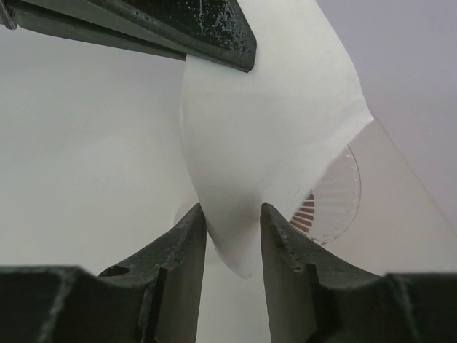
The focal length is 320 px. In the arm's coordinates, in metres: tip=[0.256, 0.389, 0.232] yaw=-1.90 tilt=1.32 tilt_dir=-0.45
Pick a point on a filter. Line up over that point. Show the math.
Filter: at (323, 218)
Going straight down, the gripper lands at: (233, 210)
Offset right in the picture ≈ 0.101 m
Offset up in the picture ≈ 0.021 m (measured in the arm's xy plane; from this camera angle, the point appears below the landing spot)
Picture right, in the arm's axes = (cos(yaw), sin(yaw)) = (cos(-1.90), sin(-1.90)) = (-0.323, -0.946)
Picture up, in the arm's axes = (-sin(yaw), cos(yaw)) = (0.946, -0.323)
Move = offset right × picture right + offset up × picture up = 0.101 × (-0.323, -0.946) + 0.021 × (0.946, -0.323) = (-0.013, -0.102) m
Target = tip + move = (0.256, 0.389) + (-0.013, -0.102) = (0.243, 0.287) m
Length of the move = √((-0.013)² + (-0.102)²) = 0.103 m
Lined up already (within 0.02 m)? 0.103 ≥ 0.02, so no
